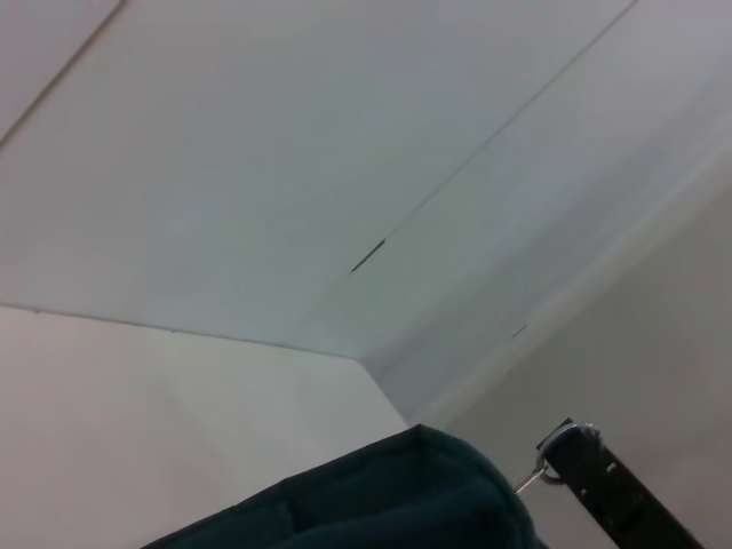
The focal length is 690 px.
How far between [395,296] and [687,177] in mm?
723

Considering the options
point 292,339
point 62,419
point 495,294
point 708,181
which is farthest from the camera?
point 708,181

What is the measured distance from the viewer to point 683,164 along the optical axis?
1116mm

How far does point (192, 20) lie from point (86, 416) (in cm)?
21.6

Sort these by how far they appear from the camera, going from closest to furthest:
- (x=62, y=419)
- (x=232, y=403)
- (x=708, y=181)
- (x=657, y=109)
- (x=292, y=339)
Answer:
(x=62, y=419), (x=232, y=403), (x=292, y=339), (x=657, y=109), (x=708, y=181)

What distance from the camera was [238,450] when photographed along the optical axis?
1.588ft

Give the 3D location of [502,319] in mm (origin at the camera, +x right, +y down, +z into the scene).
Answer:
(241, 70, 1166)

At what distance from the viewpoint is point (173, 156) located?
15.03 inches

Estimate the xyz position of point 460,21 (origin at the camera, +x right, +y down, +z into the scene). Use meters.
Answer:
(0.065, -0.165, 0.452)

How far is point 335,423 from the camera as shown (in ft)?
2.131

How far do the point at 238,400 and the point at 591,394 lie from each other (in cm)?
128.5

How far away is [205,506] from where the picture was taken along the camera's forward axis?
0.411 metres

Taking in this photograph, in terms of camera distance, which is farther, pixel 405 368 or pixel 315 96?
pixel 405 368

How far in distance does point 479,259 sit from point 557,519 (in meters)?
1.056

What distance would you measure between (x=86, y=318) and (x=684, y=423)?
4.853ft

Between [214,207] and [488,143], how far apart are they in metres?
0.281

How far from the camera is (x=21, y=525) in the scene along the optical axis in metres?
0.299

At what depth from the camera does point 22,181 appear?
0.334 metres

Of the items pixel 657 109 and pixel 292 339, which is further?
pixel 657 109

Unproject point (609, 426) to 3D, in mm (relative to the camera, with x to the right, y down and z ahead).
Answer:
(577, 343, 1621)

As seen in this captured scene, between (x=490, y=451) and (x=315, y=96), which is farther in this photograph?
(x=490, y=451)

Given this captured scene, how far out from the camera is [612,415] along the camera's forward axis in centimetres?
162.0

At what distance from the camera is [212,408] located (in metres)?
0.494
